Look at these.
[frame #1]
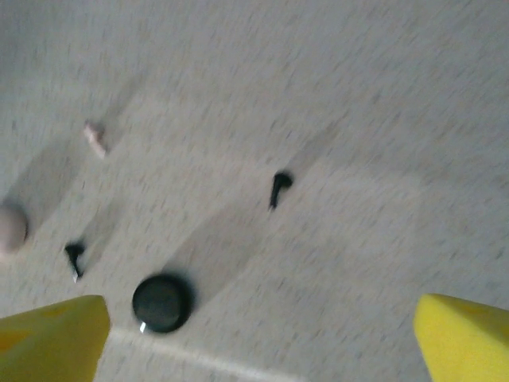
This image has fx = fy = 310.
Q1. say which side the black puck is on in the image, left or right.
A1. left

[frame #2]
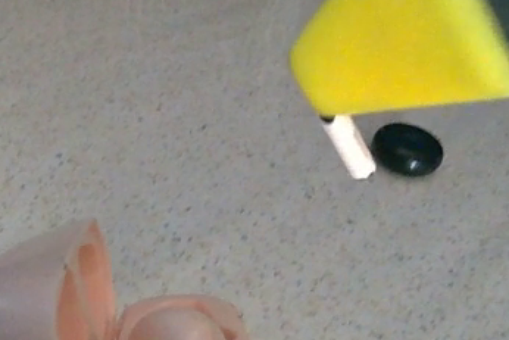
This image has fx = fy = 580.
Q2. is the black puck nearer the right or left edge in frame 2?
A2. right

